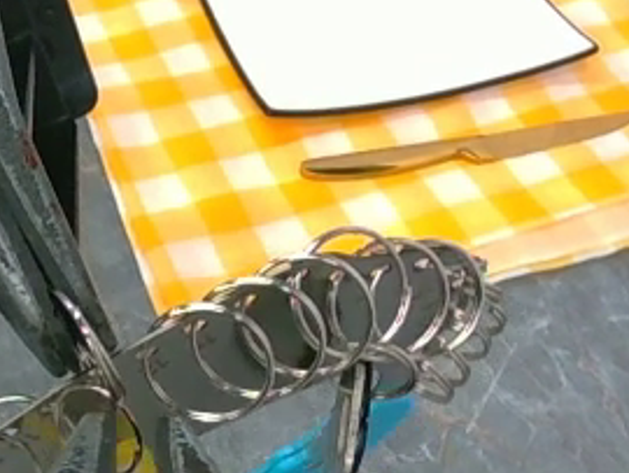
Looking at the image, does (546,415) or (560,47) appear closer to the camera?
(546,415)

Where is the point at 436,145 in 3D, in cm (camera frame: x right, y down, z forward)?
(6.8, -5.2, 55.6)

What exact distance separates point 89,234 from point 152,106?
0.325ft

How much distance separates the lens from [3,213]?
0.14m

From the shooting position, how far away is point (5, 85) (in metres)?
0.15

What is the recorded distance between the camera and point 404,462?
43.4 centimetres

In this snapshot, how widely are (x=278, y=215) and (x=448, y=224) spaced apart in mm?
92

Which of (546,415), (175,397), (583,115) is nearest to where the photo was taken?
(175,397)

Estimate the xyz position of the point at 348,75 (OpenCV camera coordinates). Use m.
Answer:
(0.018, -0.095, 0.569)

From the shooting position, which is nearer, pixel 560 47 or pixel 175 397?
pixel 175 397

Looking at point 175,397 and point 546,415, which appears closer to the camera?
point 175,397

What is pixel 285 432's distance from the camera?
43.4 centimetres

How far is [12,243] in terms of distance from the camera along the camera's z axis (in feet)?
0.46

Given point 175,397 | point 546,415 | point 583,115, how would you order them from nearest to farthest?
1. point 175,397
2. point 546,415
3. point 583,115

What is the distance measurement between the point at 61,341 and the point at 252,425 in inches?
11.81

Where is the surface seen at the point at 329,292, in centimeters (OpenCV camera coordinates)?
(0.2, 1.0, 15.6)

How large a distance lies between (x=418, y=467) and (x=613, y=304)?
0.488ft

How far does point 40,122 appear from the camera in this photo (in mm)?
198

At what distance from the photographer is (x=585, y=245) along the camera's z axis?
1.723 feet

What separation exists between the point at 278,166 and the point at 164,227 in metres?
0.08

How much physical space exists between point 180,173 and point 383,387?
0.37 meters

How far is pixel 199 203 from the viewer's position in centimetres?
50.6

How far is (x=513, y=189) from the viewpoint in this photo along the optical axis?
544 millimetres
